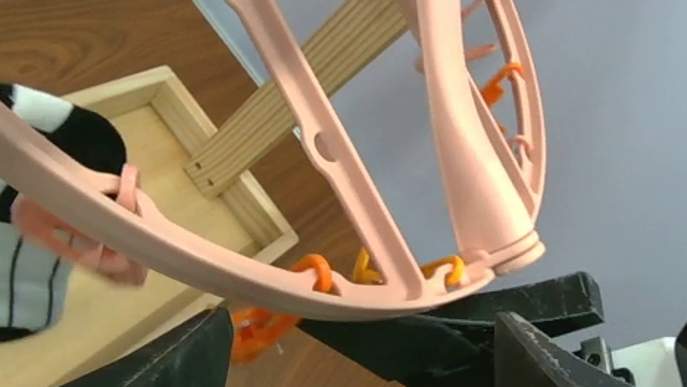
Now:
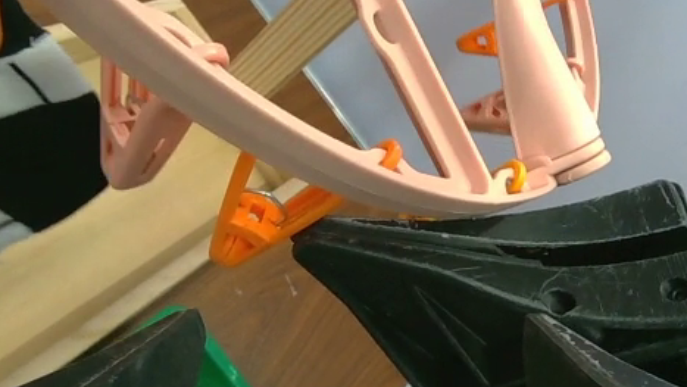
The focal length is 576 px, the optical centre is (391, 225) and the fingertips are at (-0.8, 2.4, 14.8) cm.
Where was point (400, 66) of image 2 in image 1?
[339, 182]
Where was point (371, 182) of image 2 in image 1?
[310, 305]
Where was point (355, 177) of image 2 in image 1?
[294, 303]
